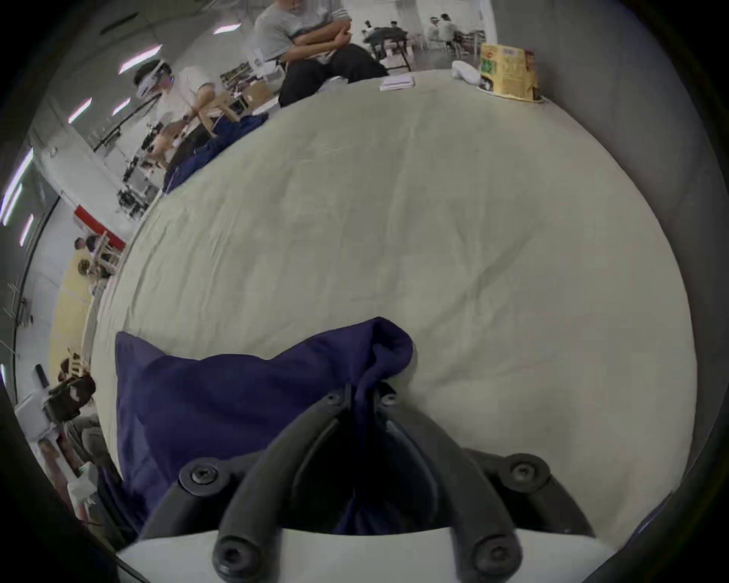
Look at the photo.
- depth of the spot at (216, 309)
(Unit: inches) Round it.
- 7in.
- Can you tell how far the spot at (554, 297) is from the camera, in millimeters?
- 96mm.
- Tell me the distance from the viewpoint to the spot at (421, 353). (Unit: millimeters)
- 109mm.
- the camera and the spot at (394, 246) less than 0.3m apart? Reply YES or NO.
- YES.
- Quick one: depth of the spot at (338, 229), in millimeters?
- 162mm.
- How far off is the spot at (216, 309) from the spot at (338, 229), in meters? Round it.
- 0.13m.
